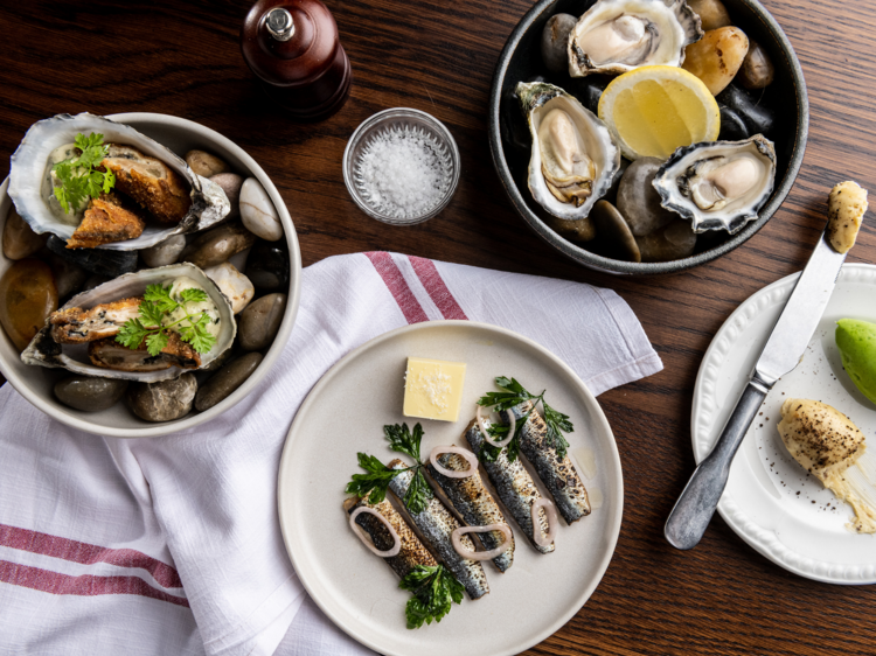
So which is further, the parsley sprig near (157, 326) or the round ceramic plate near (360, 428)?
A: the round ceramic plate B: the parsley sprig
A
For a 2 inches opening, is the pickled sardine fillet near (440, 536) narrow enough?
A: No B: Yes
B
How long is the butter knife please?
A: 13.8 inches B: 8.5 inches C: 22.6 inches
B
